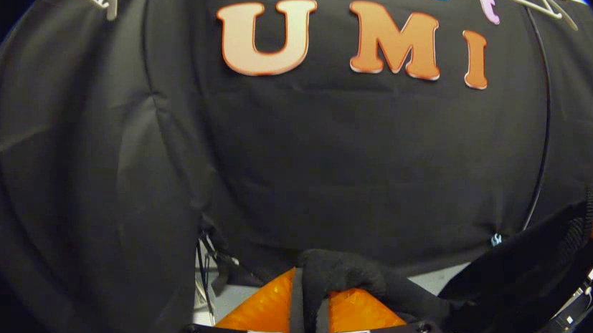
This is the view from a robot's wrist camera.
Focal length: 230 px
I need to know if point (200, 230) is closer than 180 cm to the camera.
Yes.

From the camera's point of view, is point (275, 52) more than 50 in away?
No.

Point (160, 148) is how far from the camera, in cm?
72.5 cm.

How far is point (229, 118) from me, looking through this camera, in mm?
794 mm.

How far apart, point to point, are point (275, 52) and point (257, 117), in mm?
266 mm.

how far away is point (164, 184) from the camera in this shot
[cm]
74.3 cm.

